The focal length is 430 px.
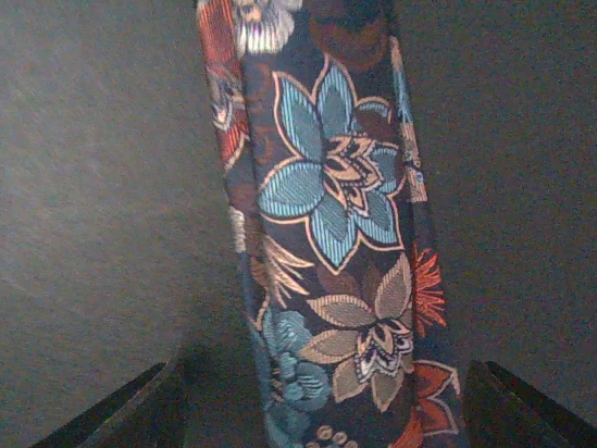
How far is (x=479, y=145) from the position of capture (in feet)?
0.341

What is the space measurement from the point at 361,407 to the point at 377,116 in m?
0.067

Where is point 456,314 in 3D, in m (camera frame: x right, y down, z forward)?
(0.041, 0.023, 0.107)

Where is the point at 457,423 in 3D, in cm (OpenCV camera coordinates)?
(4.0, 5.1, 10.5)

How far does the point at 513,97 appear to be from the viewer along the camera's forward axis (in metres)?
0.104

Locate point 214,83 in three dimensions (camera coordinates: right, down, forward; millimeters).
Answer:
(-18, -31, 94)

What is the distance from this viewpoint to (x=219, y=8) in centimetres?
9.1

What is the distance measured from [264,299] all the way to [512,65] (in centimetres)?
8.3

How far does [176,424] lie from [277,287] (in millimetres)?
36

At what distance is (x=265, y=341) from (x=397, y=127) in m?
0.058

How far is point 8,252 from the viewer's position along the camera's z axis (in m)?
0.095

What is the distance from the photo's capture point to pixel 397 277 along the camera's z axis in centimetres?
9.7

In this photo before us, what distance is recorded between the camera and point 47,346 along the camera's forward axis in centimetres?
9.7

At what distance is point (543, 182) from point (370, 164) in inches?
1.91

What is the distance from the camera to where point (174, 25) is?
9.4 centimetres

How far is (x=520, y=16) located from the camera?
0.334 ft

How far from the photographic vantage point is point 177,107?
9.5 centimetres

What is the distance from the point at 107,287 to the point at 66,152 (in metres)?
0.031
